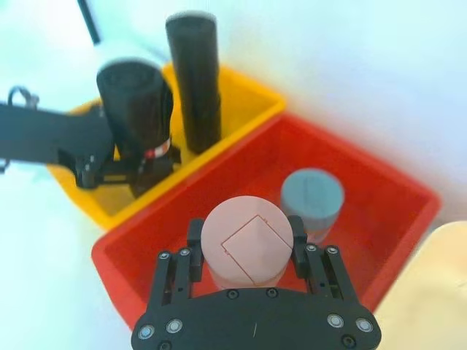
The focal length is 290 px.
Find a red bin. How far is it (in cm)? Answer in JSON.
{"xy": [379, 219], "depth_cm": 28.8}
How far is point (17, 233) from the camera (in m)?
0.309
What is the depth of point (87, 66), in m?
0.540
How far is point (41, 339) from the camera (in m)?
0.248
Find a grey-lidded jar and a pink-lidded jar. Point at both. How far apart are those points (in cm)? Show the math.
Grey-lidded jar: pixel (311, 196), depth ~ 23.0 cm
Pink-lidded jar: pixel (246, 245), depth ~ 15.2 cm
Gap in the image plane ~ 5.9 cm
Depth gap = 23.0 - 15.2 = 7.8 cm
Straight-line distance = sqrt(gap in the image plane**2 + depth gap**2) = sqrt(5.9**2 + 7.8**2) = 9.8 cm
